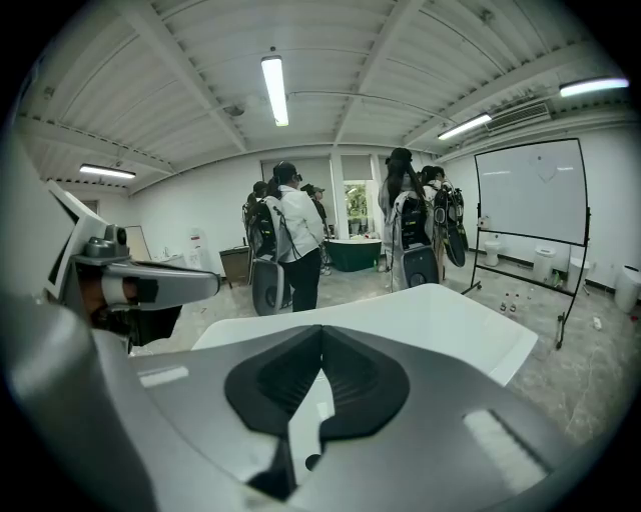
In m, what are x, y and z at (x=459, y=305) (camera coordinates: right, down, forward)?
(0.740, 0.280, 0.638)

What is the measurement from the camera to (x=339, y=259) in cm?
285.5

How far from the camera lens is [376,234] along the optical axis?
3.409 metres

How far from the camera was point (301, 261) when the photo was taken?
1.080 metres

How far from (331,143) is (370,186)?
52.54 inches

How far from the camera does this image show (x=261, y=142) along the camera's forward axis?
2466mm

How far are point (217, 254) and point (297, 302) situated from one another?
8.810 feet

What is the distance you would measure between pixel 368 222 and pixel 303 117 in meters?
2.658

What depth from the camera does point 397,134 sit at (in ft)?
8.573

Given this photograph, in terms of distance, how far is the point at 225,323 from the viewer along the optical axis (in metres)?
0.725

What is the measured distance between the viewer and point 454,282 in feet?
5.827

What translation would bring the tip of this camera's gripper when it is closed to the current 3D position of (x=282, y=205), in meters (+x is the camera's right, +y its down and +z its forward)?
(-0.264, -0.382, 0.870)

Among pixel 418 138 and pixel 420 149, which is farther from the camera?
pixel 420 149

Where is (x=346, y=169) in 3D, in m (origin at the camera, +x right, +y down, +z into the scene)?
(0.503, -1.870, 3.066)

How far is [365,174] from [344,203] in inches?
35.39

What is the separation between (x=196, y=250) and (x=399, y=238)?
3532 millimetres

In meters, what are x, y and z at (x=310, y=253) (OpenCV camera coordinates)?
(-0.089, -0.005, 1.103)

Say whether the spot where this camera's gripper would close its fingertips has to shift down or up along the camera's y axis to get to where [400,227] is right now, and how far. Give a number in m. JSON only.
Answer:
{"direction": "up", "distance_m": 0.241}

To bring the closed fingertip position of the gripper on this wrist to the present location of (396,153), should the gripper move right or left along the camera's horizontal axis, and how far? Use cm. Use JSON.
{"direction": "right", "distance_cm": 56.6}

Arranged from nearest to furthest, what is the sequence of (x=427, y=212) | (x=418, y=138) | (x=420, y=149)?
(x=427, y=212)
(x=418, y=138)
(x=420, y=149)

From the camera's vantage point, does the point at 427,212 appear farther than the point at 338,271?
No

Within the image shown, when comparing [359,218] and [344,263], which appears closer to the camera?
[344,263]

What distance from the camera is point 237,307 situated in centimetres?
200.3

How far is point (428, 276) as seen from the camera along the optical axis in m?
1.035

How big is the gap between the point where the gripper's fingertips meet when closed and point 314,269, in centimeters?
105.9

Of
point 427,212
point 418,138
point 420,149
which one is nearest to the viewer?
point 427,212

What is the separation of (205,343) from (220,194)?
3.122 meters
